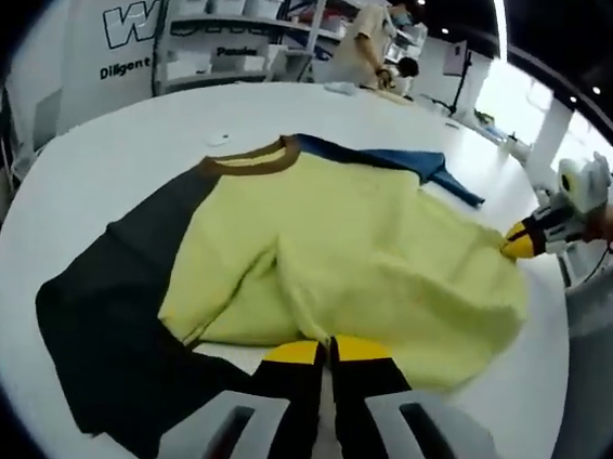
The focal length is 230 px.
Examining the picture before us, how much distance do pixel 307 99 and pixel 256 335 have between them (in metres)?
0.72

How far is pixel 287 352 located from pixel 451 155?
0.63 meters

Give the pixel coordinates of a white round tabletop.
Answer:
[104,170]

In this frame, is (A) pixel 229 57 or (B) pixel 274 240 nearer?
(B) pixel 274 240

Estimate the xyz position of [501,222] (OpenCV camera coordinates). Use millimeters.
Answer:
(335, -15, 290)

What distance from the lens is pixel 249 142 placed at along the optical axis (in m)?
0.33

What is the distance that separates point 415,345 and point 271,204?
0.555ft

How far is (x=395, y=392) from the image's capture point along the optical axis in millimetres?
56

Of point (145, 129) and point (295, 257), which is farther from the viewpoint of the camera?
point (145, 129)

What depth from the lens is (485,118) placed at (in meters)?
2.62

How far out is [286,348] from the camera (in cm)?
9.6

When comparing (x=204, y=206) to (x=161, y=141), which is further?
(x=161, y=141)

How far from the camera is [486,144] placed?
3.362 ft

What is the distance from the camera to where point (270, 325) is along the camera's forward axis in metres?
0.13

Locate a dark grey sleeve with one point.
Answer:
(104, 311)

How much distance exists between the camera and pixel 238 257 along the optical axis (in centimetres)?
16.2

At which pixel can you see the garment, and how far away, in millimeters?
(342, 267), 159 millimeters

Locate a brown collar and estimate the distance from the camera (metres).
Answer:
[253, 159], 0.273 metres

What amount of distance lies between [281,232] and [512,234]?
29.8 centimetres

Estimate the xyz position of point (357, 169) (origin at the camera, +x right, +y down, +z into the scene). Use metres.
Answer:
(0.068, -0.081, 0.294)

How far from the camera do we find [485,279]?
182 millimetres
